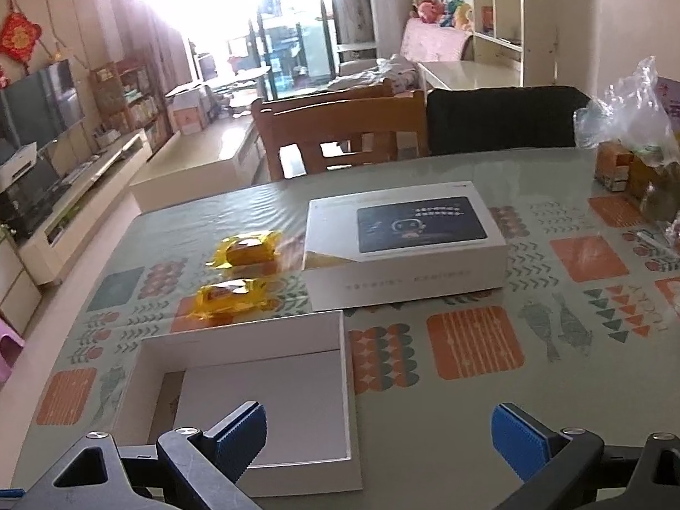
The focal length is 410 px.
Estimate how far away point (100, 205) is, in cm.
255.3
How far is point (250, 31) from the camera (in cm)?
353.2
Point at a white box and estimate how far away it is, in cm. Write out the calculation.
Position in the image: (429, 240)
Endpoints: (304, 256), (500, 232)
Span in pixels = sqrt((500 - 304)^2 + (256 - 232)^2) = 197 px
True span ≈ 24.8 cm
Distance from the camera = focal length * true span / span in pixels = 410 * 24.8 / 197 = 51.6 cm
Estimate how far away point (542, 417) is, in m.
0.39
